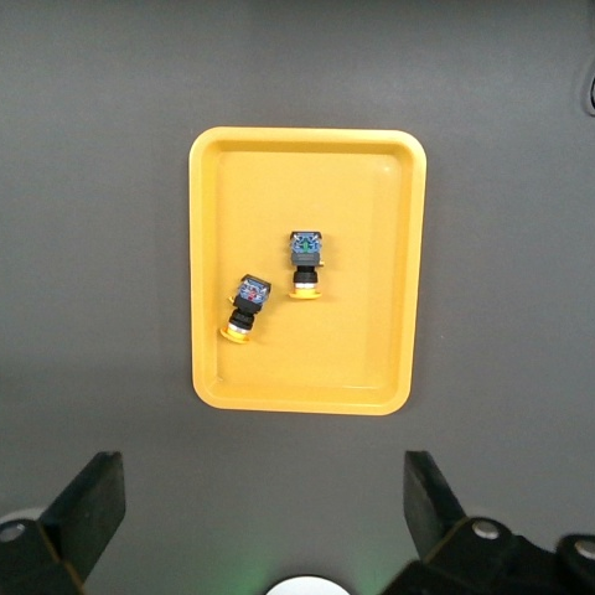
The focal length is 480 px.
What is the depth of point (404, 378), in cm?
58.0
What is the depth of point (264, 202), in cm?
57.0
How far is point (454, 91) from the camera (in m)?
0.54
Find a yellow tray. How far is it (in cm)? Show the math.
Pixel: (334, 353)
Opposite edges: (300, 411), (308, 130)
Size in the image = sqrt((308 - 300)**2 + (411 - 130)**2) = 281 px
Actual size ~ 33.2 cm
Depth = focal length * actual size / size in the image = 480 * 33.2 / 281 = 56.7 cm
